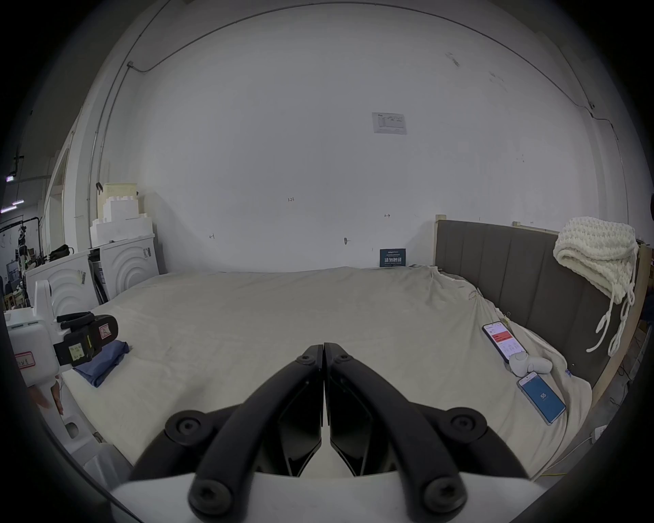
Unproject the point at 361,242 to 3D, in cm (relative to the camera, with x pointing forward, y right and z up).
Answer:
(123.1, 21.8, 12.6)

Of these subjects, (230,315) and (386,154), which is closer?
(230,315)

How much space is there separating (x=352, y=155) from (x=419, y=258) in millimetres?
808

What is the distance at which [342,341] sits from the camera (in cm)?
49.9

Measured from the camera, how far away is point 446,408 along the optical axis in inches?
9.84

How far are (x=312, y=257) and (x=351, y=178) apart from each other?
1.870ft

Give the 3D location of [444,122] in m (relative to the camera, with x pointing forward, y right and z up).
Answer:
(0.981, 0.836, 0.996)

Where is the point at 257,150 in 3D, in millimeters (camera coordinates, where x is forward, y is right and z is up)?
(1128, -481, 764)

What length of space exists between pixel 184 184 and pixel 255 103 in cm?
84.3

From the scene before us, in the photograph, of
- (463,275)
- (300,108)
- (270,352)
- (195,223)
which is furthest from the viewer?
(195,223)

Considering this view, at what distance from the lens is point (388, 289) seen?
32.46 inches

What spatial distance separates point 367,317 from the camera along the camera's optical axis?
0.615 meters

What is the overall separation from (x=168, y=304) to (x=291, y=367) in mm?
973

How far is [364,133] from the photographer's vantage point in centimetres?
106.3

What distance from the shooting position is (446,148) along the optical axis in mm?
1030

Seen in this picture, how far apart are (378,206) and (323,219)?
0.364 meters

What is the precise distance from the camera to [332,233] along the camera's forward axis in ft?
4.038

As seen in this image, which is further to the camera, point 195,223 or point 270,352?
point 195,223

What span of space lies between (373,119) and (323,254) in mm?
978

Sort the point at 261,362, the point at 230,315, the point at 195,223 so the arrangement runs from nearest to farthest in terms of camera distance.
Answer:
the point at 261,362, the point at 230,315, the point at 195,223

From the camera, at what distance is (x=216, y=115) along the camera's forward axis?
3.487 feet

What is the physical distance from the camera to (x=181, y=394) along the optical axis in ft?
0.920

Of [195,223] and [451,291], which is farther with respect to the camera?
[195,223]
